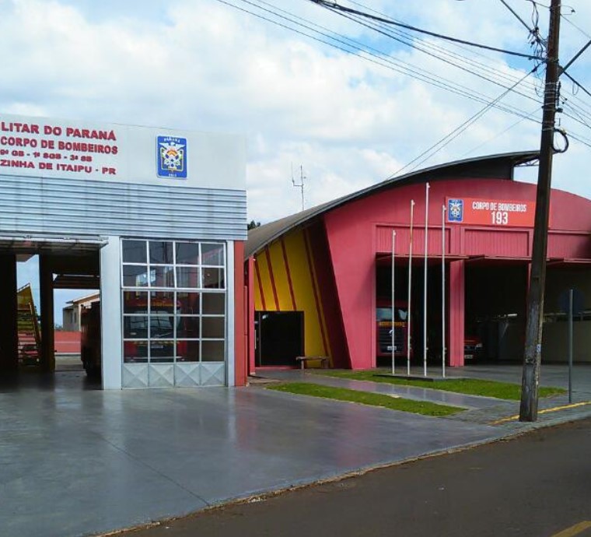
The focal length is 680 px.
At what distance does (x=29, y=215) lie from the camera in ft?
56.1

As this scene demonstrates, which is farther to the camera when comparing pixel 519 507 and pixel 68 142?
pixel 68 142

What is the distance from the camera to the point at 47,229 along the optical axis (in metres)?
17.2

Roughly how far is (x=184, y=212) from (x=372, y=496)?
12538 millimetres

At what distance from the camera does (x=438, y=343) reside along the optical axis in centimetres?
3088

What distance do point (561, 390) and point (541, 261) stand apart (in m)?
6.37

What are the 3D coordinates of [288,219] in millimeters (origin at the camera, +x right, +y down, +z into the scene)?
(-294, -2200, 30297)

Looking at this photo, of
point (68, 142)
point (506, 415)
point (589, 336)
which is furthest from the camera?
point (589, 336)

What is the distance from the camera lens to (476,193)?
28047 mm

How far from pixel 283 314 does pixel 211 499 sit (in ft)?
68.2

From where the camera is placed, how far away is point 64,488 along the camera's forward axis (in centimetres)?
773

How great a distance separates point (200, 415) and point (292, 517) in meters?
6.93

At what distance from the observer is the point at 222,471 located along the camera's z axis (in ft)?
28.5

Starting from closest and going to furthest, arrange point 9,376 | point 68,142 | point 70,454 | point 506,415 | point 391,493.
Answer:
point 391,493 → point 70,454 → point 506,415 → point 68,142 → point 9,376

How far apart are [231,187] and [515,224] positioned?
567 inches

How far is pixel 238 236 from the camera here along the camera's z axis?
19359mm

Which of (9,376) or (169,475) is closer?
(169,475)

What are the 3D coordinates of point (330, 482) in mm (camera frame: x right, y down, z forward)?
(426, 2626, 8367)

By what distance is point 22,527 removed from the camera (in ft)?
21.1

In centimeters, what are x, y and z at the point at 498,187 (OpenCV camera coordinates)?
(845, -336, 2836)

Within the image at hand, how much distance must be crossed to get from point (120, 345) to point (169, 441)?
7850 mm

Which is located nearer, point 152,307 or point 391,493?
point 391,493

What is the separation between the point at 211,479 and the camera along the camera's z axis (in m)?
8.24
